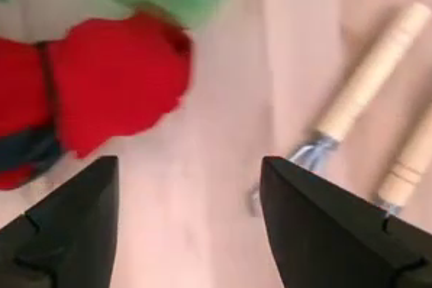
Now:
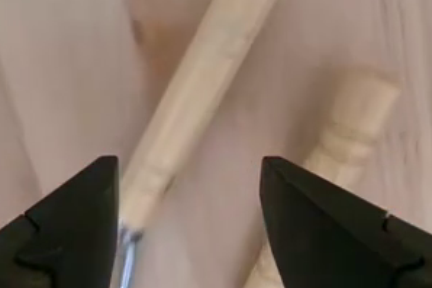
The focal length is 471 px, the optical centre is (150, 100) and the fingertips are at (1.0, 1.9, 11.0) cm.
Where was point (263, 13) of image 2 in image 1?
[421, 28]
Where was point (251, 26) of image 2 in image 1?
[416, 34]
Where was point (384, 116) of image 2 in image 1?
out of view
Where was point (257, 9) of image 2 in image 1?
[420, 26]
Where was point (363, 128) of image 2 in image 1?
out of view
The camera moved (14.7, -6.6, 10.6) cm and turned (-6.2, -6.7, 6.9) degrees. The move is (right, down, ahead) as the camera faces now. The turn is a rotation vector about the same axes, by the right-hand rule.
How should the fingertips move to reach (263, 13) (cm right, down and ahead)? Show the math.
Match in image 1: (421, 28)
Lens distortion: small
With the camera's turn undone = (421, 28) rotated by (6.2, 6.7, -6.9) degrees = (494, -73)
Shift in x = 494 - 263 = 231 px
Pixels from centre = 494 - 150 = 344 px
Depth = (focal length * move right - pixels from centre * move ahead) / shift = (471 * 14.7 - 344 * 10.6) / 231 = (6923.7 - 3646.4) / 231 = 3277.3 / 231 = 14.2 cm
Right of the camera = (x - centre x) * depth / focal length = (263 - 150) * 14.2 / 471 = 3.4 cm
Down from the camera = (y - centre y) * depth / focal length = (13 - 100) * 14.2 / 471 = -2.6 cm
From the fingertips = (right, down, depth) - fingertips = (3.4, -2.6, 14.2) - (1.0, 1.9, 11.0) = (2.4, -4.5, 3.2) cm
If I closed now, would that point be between the fingertips? no
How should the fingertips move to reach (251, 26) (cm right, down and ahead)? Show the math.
Match in image 1: (416, 34)
Lens distortion: small
With the camera's turn undone = (416, 34) rotated by (6.2, 6.7, -6.9) degrees = (488, -65)
Shift in x = 488 - 251 = 237 px
Pixels from centre = 488 - 150 = 338 px
Depth = (focal length * move right - pixels from centre * move ahead) / shift = (471 * 14.7 - 338 * 10.6) / 237 = (6923.7 - 3582.8) / 237 = 3340.9 / 237 = 14.1 cm
Right of the camera = (x - centre x) * depth / focal length = (251 - 150) * 14.1 / 471 = 3.0 cm
Down from the camera = (y - centre y) * depth / focal length = (26 - 100) * 14.1 / 471 = -2.2 cm
From the fingertips = (right, down, depth) - fingertips = (3.0, -2.2, 14.1) - (1.0, 1.9, 11.0) = (2.0, -4.1, 3.1) cm
If I closed now, would that point be between the fingertips? no
